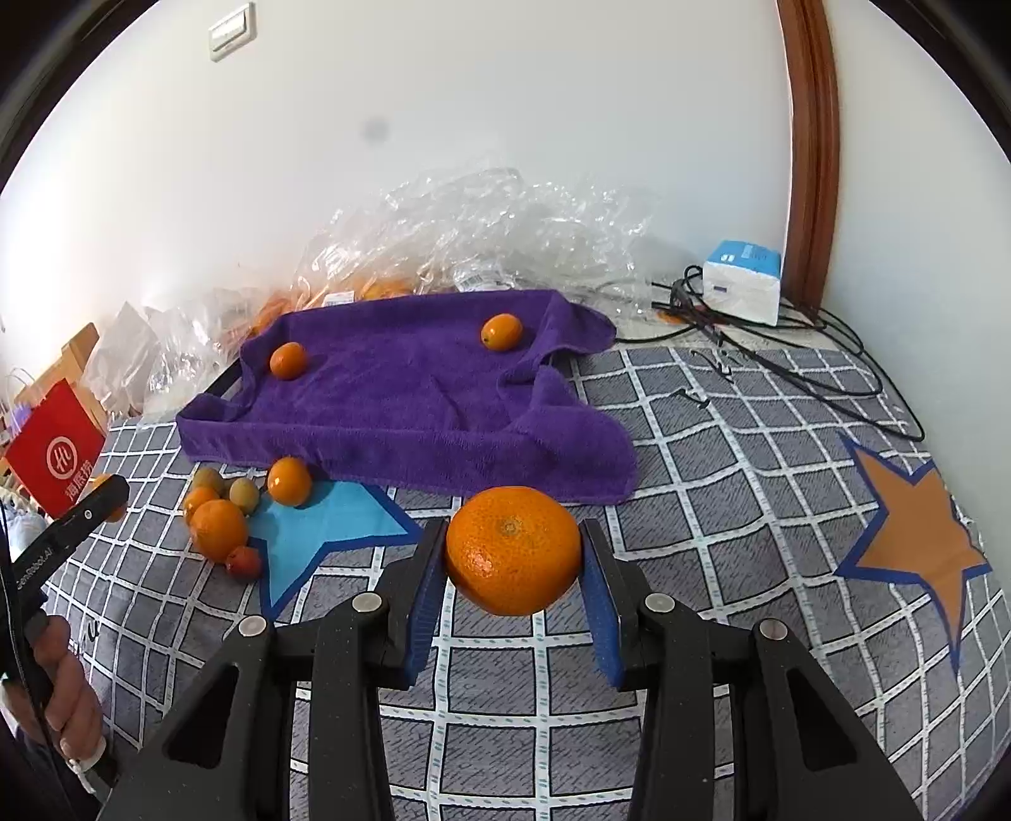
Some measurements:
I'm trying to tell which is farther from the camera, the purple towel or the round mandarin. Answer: I think the purple towel.
